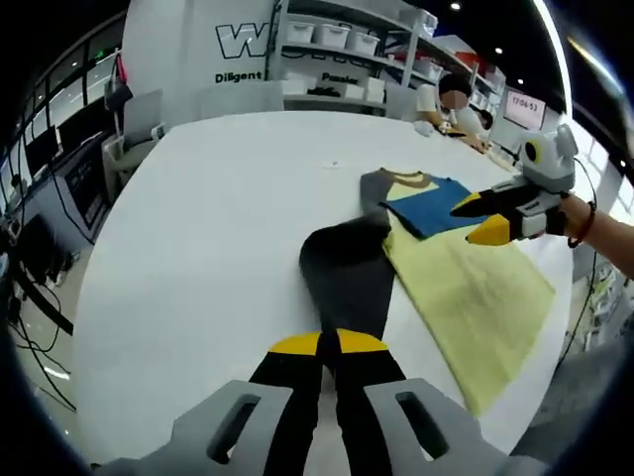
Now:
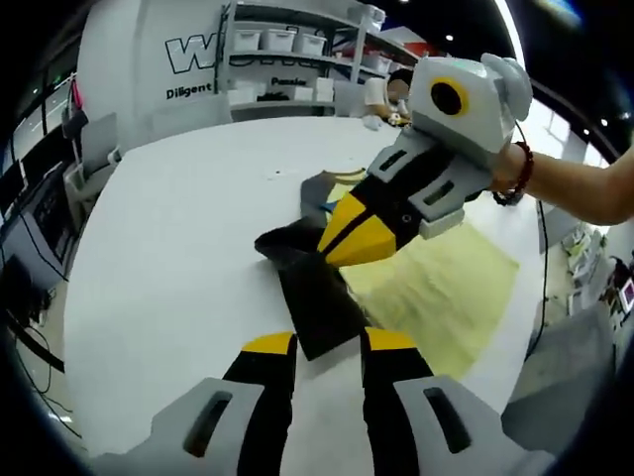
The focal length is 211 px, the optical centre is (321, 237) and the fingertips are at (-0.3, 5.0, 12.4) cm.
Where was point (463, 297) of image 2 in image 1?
[505, 314]
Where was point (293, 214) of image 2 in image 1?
[353, 207]
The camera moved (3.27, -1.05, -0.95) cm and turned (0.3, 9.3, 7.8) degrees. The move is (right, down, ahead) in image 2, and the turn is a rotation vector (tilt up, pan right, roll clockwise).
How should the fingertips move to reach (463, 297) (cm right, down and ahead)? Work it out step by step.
Match in image 1: (505, 314)
Lens distortion: too large to triangulate
Estimated depth ≈ 24.7 cm
Right of the camera ≈ 20.6 cm
Down from the camera ≈ 8.8 cm
Offset = (right, down, depth) - fingertips = (20.6, 8.8, 24.7) - (-0.3, 5.0, 12.4) = (20.9, 3.8, 12.3) cm
Would the fingertips close on that exact spot? no
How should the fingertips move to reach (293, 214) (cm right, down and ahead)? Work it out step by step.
Match in image 1: (353, 207)
Lens distortion: small
With the camera's turn undone = (353, 207) rotated by (-0.3, -9.3, -7.8) degrees = (314, 207)
Disparity in x = 314 - 293 = 21 px
Pixels from centre = 314 - 321 = -7 px
Depth = (focal length × move right - pixels from centre × move ahead) / disparity = (211 × 3.27 - (-7) × (-0.95)) / 21 = (689.97 - 6.65) / 21 = 683.32 / 21 = 32.5 cm
Right of the camera = (x - centre x) × depth / focal length = (293 - 321) × 32.5 / 211 = -4.3 cm
Down from the camera = (y - centre y) × depth / focal length = (214 - 237) × 32.5 / 211 = -3.5 cm
Offset = (right, down, depth) - fingertips = (-4.3, -3.5, 32.5) - (-0.3, 5.0, 12.4) = (-4.0, -8.5, 20.1) cm
Would the fingertips close on that exact spot? no
